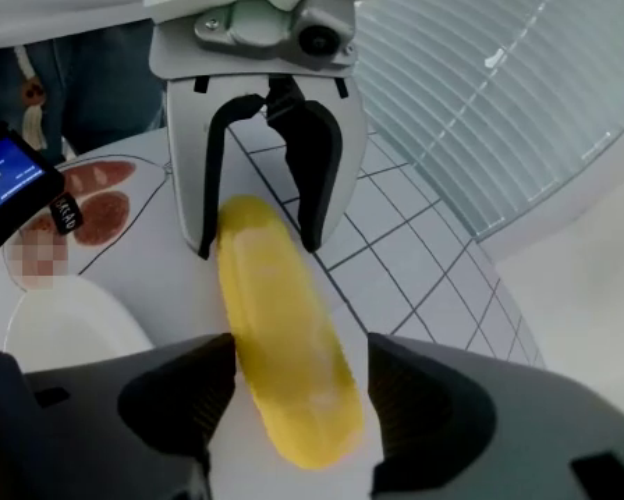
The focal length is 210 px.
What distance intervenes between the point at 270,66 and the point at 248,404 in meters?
0.181

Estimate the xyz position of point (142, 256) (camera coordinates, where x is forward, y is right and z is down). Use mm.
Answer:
(116, -112, 6)

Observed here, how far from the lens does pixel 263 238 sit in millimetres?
113

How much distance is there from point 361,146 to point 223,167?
117 mm

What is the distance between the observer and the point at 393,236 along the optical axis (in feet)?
0.644

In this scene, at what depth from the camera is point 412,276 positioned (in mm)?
183

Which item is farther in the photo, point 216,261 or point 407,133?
point 407,133

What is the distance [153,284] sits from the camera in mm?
113

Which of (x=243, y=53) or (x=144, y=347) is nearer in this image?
(x=243, y=53)

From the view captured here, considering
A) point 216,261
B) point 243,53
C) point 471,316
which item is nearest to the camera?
point 243,53

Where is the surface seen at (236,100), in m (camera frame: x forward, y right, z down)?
(0.081, -0.035, -0.070)

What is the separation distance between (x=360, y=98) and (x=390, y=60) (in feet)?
0.772

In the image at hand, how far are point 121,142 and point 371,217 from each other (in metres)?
0.255

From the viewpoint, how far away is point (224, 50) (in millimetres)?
65

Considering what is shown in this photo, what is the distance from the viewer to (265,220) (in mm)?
118

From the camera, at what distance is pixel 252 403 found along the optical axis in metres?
0.107

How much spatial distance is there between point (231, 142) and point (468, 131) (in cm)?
28.5

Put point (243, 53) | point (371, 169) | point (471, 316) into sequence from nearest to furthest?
point (243, 53), point (471, 316), point (371, 169)

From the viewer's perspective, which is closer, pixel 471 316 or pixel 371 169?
pixel 471 316

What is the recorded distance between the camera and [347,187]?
12.8 cm

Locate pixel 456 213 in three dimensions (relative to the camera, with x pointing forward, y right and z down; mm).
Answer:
(272, 210, -50)

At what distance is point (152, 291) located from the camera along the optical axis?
111 millimetres

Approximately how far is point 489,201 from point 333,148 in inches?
9.94
